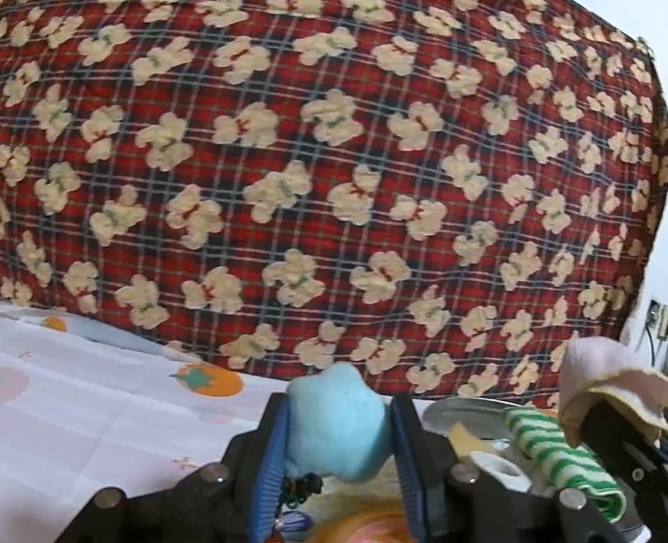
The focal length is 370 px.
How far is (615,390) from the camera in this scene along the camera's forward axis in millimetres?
97

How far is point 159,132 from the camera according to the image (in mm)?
392

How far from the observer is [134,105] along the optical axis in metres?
0.381

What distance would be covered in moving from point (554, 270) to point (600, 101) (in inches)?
14.45

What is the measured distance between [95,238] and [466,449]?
0.493m

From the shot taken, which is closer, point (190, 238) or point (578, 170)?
point (190, 238)

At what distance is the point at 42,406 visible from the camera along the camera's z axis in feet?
0.815

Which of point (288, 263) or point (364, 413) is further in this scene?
point (288, 263)

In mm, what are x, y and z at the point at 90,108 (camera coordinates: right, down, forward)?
(-317, -226, 368)

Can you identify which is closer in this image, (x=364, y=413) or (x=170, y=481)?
(x=364, y=413)

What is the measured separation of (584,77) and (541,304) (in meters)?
0.458

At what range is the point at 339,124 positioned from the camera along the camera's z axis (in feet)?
1.420

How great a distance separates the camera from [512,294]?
53.5 centimetres

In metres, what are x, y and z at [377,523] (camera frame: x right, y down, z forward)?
(0.025, 0.145, 0.174)

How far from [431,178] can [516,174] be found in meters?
0.143

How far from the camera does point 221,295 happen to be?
1.460ft

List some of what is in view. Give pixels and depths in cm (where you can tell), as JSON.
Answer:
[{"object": "red plaid bear-print blanket", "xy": [291, 144], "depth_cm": 42.8}, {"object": "light blue plush star", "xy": [339, 433], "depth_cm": 10.4}, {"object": "white fruit-print tablecloth", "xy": [23, 442]}]

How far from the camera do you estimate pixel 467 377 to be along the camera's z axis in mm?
558
